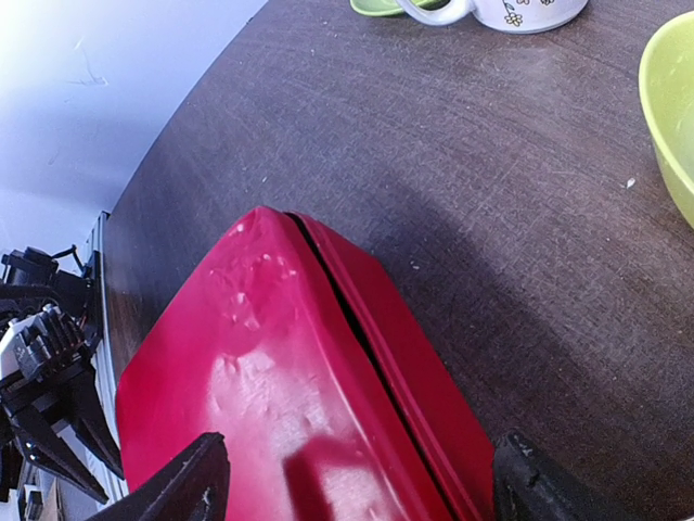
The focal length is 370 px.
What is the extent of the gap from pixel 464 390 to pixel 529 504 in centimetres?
8.1

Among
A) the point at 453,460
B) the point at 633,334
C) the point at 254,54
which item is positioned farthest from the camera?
the point at 254,54

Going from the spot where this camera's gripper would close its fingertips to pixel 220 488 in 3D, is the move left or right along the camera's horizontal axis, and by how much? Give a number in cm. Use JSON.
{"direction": "left", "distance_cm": 3.9}

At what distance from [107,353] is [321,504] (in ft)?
1.36

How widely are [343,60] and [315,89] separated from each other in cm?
3.6

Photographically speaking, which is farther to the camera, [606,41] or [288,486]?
[606,41]

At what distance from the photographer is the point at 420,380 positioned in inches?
4.68

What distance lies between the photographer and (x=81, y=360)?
8.19 inches

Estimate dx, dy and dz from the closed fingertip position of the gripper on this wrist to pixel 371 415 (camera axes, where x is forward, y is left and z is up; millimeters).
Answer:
(2, -3, 12)

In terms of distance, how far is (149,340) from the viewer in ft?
0.61

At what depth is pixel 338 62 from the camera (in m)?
0.29

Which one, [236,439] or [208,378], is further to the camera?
[208,378]

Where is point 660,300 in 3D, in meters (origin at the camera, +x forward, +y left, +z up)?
(0.110, -0.122, -0.017)

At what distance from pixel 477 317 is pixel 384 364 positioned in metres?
0.07

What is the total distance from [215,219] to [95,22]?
17.45 inches

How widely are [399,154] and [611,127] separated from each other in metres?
0.12

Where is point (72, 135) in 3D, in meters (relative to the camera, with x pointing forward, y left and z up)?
(0.482, 0.484, 0.212)

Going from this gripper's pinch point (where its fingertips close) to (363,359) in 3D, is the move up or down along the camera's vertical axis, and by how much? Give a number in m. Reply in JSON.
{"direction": "up", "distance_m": 0.024}

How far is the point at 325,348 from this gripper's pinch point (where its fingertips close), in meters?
0.03

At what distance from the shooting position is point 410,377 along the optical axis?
0.11m

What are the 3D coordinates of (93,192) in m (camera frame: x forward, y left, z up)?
(0.559, 0.480, 0.121)

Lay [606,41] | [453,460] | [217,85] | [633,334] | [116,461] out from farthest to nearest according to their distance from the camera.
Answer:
[217,85], [116,461], [606,41], [633,334], [453,460]

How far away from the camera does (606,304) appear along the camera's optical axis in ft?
0.41

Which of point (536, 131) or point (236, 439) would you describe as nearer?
point (236, 439)

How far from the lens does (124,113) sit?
50.8 cm

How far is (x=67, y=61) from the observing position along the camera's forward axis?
0.41m

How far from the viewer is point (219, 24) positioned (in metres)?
0.49
